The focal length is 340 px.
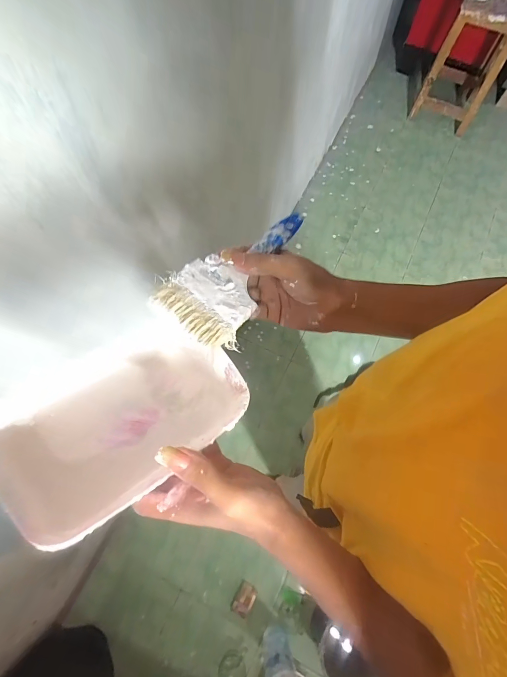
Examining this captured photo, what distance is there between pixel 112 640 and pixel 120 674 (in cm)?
9.1

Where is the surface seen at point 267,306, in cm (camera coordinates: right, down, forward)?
(1.5, -3.5, 37.8)

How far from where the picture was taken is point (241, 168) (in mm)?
1581

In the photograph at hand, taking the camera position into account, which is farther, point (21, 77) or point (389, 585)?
point (21, 77)

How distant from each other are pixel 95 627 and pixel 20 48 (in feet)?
4.817

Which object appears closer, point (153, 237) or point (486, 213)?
point (153, 237)

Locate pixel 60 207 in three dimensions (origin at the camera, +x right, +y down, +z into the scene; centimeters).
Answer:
(-24.5, -16.6, 43.5)

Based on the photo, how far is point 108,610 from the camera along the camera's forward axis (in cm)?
111.6

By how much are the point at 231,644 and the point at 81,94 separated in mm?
1462

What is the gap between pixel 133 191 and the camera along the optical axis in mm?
553

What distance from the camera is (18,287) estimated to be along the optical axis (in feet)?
1.405

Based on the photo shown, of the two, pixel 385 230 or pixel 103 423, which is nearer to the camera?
pixel 103 423

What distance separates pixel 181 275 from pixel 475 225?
197.3 cm

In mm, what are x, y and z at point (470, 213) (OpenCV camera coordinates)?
(1133, -652, 1796)

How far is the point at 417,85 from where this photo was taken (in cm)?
208.7

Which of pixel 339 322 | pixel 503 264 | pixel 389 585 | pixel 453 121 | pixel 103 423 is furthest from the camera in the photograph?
pixel 453 121

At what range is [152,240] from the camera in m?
0.650

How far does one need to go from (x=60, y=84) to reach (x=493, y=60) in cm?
248.2

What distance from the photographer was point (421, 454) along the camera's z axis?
0.242 metres

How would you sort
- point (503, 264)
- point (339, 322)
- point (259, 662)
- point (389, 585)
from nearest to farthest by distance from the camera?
point (389, 585) → point (339, 322) → point (259, 662) → point (503, 264)

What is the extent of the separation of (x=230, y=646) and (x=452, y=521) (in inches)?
50.67

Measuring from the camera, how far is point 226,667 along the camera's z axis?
1074mm

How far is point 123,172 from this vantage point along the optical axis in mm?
516
